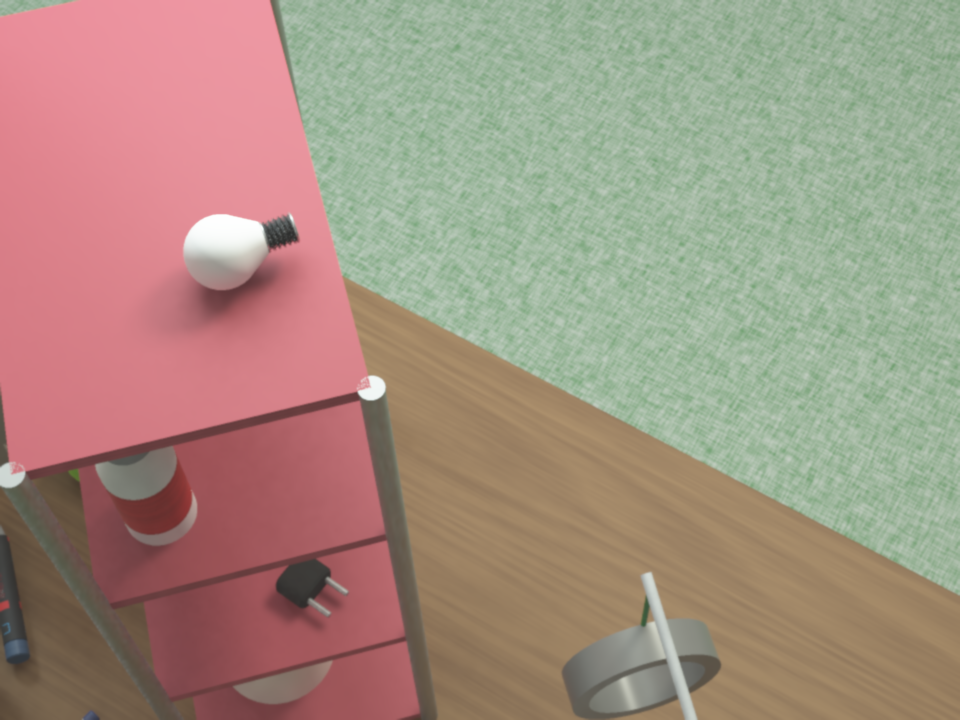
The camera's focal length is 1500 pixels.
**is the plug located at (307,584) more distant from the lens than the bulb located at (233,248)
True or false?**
true

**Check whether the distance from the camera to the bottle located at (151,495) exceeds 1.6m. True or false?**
false

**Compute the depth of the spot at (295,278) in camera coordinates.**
about 0.763m

